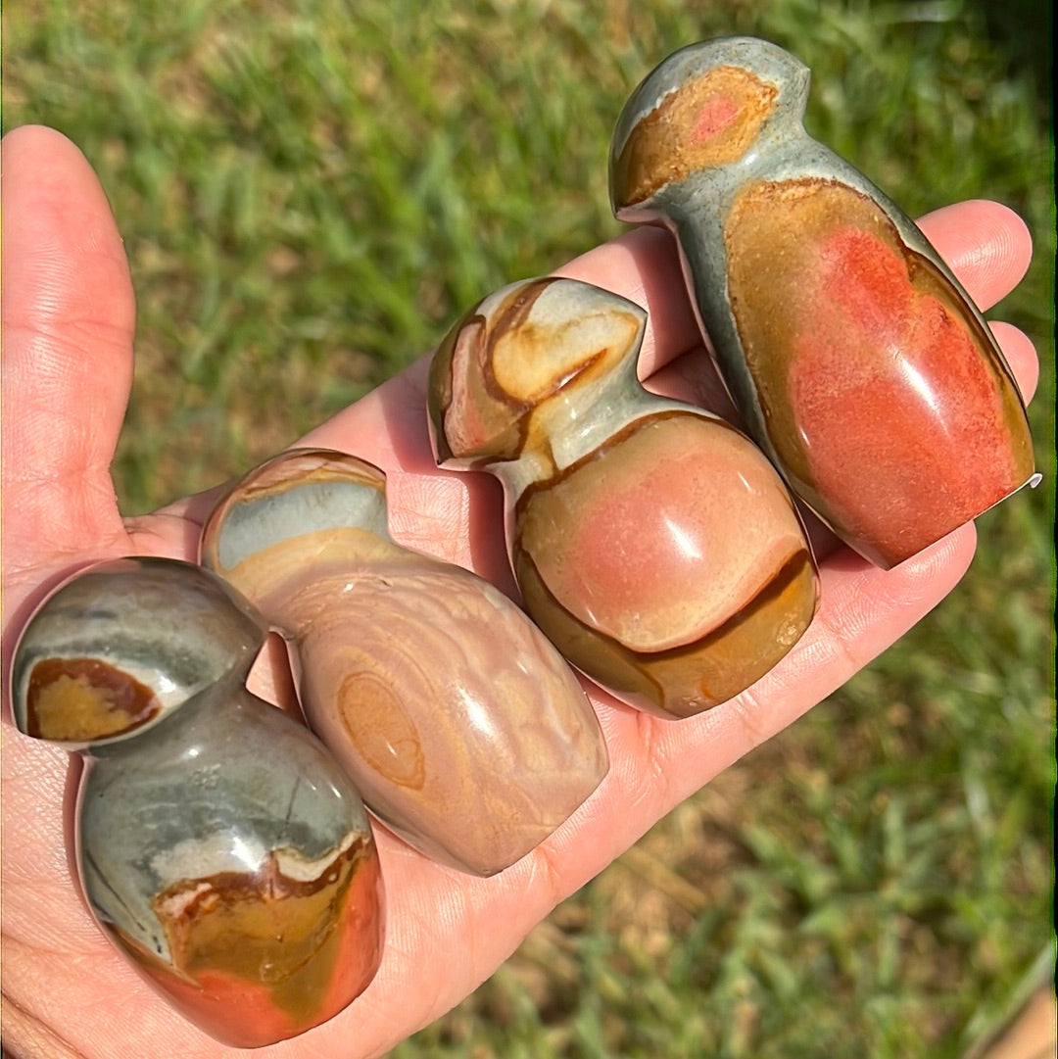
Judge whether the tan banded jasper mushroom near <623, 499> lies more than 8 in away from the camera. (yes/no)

yes

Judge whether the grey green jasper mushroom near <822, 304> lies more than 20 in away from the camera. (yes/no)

no

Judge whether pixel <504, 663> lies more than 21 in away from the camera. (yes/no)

no

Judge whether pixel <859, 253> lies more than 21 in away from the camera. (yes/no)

no

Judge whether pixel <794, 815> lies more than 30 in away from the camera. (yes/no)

no

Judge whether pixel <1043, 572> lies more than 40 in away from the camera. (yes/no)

no

